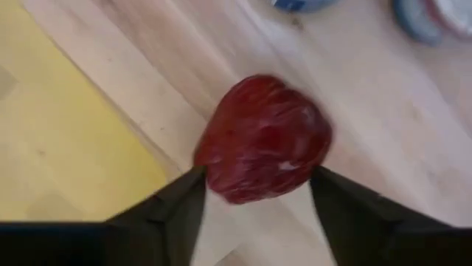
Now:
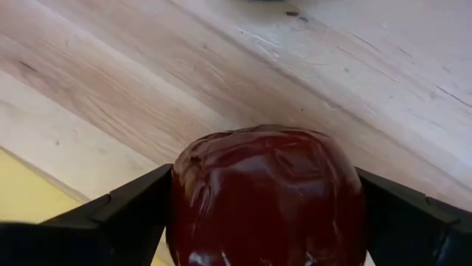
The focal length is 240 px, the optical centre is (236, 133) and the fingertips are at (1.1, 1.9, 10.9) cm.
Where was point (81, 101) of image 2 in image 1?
[141, 36]
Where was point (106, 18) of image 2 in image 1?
out of view
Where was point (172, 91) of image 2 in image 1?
[207, 47]
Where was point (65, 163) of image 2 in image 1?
[110, 76]
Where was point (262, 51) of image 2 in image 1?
[271, 38]
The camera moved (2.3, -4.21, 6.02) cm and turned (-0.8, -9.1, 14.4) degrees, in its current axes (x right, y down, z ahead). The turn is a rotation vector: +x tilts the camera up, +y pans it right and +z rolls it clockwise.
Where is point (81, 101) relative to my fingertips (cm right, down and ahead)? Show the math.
Same point in image 1: (141, 36)
Lens distortion: small
Without the rotation = (141, 36) rotated by (0.8, 9.1, -14.4) degrees = (162, 58)
Shift in x = 162 − 81 = 81 px
Pixels from centre = 162 − 236 = -74 px
Depth = (focal length × move right − pixels from centre × move ahead) / shift = (240 × 2.3 − (-74) × 6.02) / 81 = (552 − (-445.48)) / 81 = 997.48 / 81 = 12.3 cm
Right of the camera = (x − centre x) × depth / focal length = (81 − 236) × 12.3 / 240 = -7.9 cm
Down from the camera = (y − centre y) × depth / focal length = (101 − 133) × 12.3 / 240 = -1.6 cm
Offset = (right, down, depth) − fingertips = (-7.9, -1.6, 12.3) − (1.1, 1.9, 10.9) = (-9.0, -3.5, 1.4) cm
Between the fingers? no
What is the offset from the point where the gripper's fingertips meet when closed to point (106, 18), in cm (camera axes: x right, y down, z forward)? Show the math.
Same point in image 1: out of view, so can't triangulate
Depth ≈ 11.5 cm
Right of the camera = (x − centre x) × depth / focal length = (106 − 236) × 11.5 / 240 = -6.2 cm
Down from the camera = (y − centre y) × depth / focal length = (18 − 133) × 11.5 / 240 = -5.5 cm
Offset = (right, down, depth) − fingertips = (-6.2, -5.5, 11.5) − (1.1, 1.9, 10.9) = (-7.3, -7.4, 0.6) cm
Between the fingers? no
